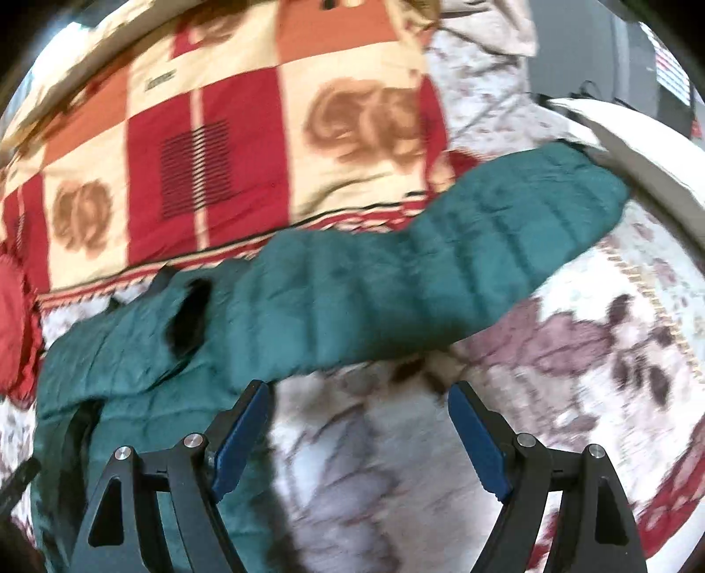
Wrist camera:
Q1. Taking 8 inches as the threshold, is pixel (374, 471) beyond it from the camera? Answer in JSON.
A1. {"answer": false}

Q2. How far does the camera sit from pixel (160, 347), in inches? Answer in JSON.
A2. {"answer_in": 7.5}

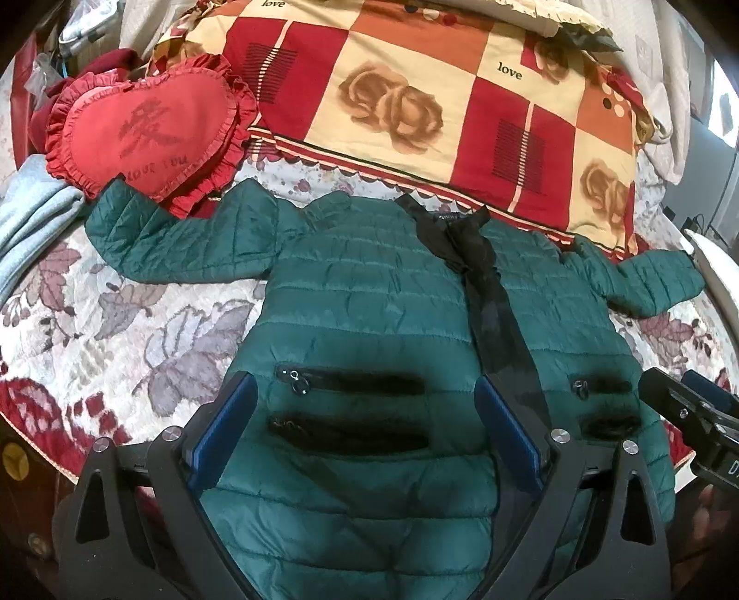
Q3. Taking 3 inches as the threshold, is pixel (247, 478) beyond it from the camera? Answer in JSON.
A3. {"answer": true}

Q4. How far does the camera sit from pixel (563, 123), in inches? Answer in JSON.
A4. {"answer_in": 16.5}

